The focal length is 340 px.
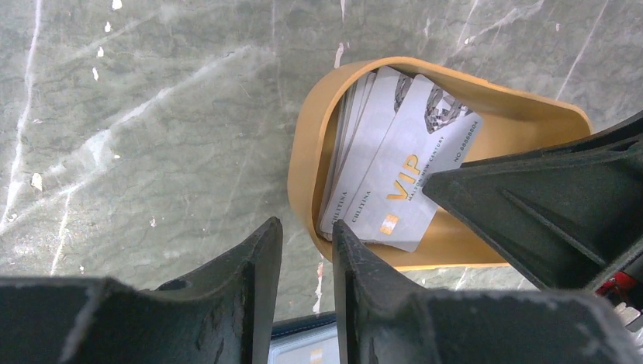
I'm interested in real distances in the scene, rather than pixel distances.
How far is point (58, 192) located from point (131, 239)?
37 millimetres

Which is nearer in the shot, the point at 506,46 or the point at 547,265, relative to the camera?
the point at 547,265

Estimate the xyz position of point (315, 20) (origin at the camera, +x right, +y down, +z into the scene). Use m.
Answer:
(-0.003, -0.080, 0.166)

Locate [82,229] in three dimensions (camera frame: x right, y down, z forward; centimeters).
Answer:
(-11.1, 2.2, 15.3)

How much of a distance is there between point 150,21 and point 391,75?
10.8 cm

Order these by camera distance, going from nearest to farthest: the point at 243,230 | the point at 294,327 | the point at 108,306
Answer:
the point at 108,306 < the point at 243,230 < the point at 294,327

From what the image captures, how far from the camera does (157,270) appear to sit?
0.562ft

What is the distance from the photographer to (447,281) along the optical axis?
0.257 meters

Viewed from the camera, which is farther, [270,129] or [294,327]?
[294,327]

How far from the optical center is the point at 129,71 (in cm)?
14.3

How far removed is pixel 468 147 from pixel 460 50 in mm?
63

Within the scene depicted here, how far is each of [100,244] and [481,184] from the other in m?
0.184

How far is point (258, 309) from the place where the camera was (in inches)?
3.73

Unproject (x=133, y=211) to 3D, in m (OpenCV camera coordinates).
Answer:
(-0.090, 0.014, 0.159)

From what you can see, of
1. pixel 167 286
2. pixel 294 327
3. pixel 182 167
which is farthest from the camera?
pixel 294 327

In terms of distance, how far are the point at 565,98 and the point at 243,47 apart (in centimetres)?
23.9

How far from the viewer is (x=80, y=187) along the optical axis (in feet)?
0.485

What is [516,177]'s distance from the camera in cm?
15.1

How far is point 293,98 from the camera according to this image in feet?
0.567

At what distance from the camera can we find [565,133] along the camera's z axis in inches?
8.40

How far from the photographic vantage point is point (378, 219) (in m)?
0.179

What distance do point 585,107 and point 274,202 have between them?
10.07 inches

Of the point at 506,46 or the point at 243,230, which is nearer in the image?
the point at 243,230
